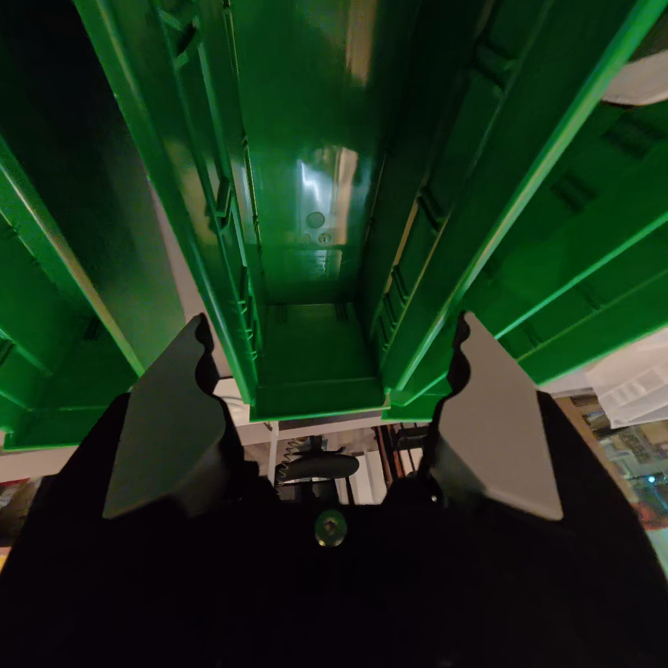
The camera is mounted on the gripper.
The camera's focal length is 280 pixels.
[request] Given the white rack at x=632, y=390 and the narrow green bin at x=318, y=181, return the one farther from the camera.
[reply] the white rack
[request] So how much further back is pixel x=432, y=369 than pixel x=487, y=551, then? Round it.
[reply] 15 cm
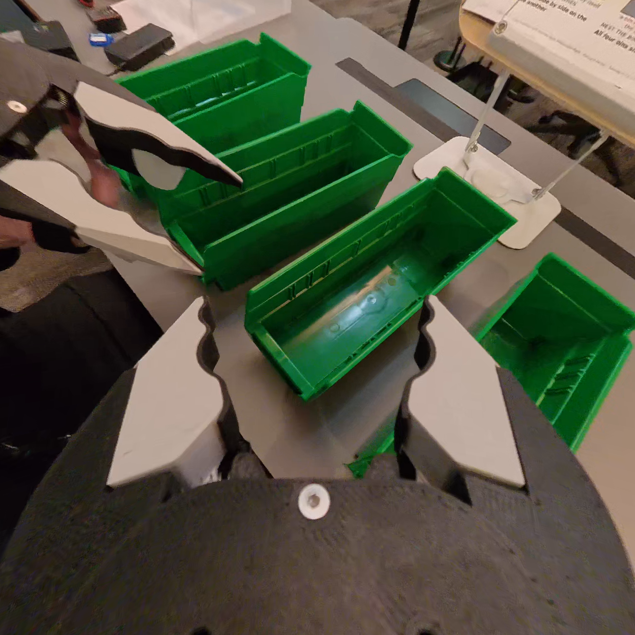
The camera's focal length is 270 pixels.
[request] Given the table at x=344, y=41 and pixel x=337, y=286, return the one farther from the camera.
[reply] the table at x=344, y=41
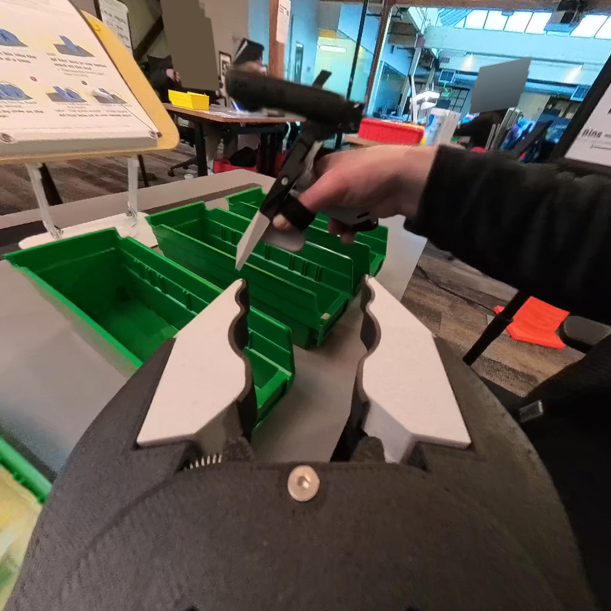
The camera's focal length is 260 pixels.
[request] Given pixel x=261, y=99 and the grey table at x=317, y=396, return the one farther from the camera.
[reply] the grey table at x=317, y=396
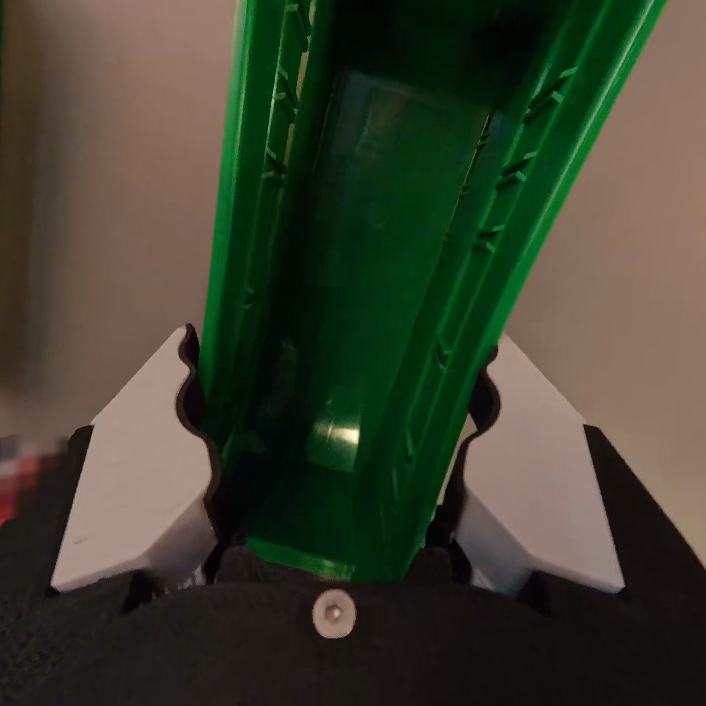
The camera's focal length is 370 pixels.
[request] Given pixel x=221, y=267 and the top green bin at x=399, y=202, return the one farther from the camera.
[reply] the top green bin at x=399, y=202
